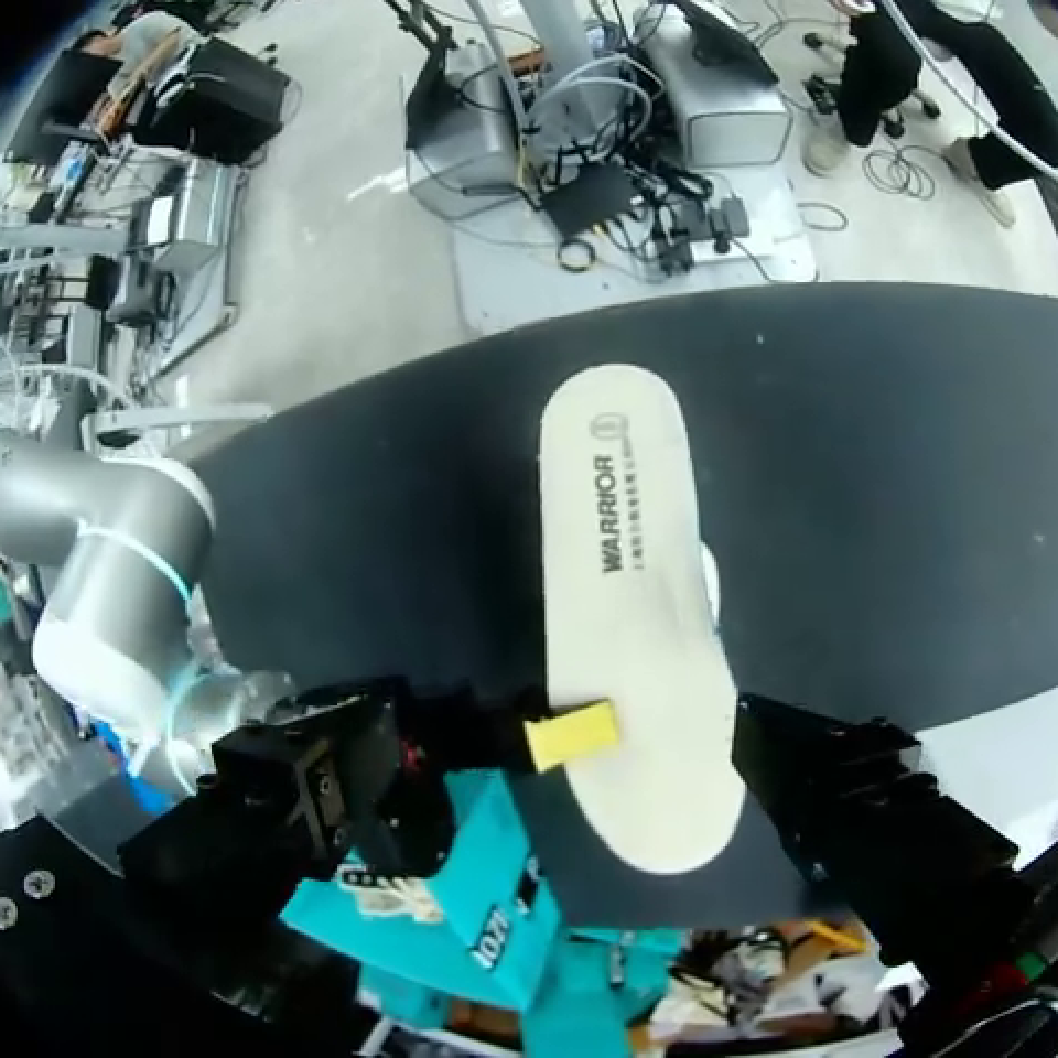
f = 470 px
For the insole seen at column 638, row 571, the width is three inches.
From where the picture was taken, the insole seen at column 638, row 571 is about eight inches away.
